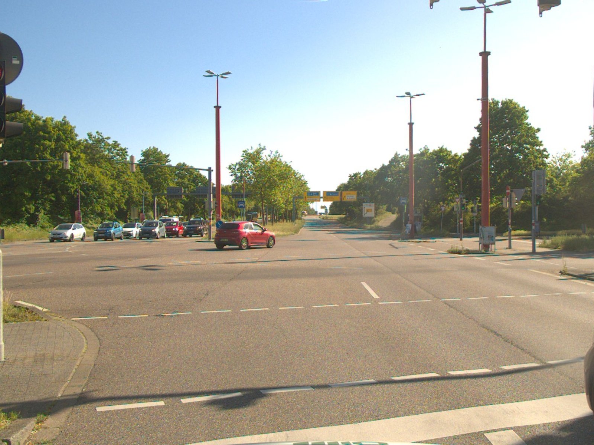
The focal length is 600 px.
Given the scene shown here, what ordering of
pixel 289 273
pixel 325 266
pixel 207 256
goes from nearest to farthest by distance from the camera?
pixel 289 273, pixel 325 266, pixel 207 256

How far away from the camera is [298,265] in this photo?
20.6m

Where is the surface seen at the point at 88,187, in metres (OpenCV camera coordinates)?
(-25.99, -4.19, 75.43)

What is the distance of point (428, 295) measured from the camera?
42.0 ft

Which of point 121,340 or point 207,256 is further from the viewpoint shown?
point 207,256

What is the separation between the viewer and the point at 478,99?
31795 millimetres

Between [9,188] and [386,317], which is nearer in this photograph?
[386,317]

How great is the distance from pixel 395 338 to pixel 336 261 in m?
14.3

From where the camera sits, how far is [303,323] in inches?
365

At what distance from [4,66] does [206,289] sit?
7.77 metres

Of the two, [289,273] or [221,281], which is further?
[289,273]

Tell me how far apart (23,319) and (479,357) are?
696 centimetres

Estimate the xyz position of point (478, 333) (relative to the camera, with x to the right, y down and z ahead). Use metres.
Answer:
(2.62, 1.52, 8.61)

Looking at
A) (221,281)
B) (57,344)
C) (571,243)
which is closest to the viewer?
(57,344)

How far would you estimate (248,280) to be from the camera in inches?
610

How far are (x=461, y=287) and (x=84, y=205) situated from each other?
67487mm

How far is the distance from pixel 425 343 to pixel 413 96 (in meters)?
50.1

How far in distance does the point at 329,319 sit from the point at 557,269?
1257 centimetres

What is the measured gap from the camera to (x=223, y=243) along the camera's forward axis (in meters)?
31.1

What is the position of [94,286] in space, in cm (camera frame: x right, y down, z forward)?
(-475, 143, 1420)

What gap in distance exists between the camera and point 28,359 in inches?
269

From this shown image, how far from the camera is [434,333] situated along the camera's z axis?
8.50 meters

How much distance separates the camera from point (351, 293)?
13.1 m
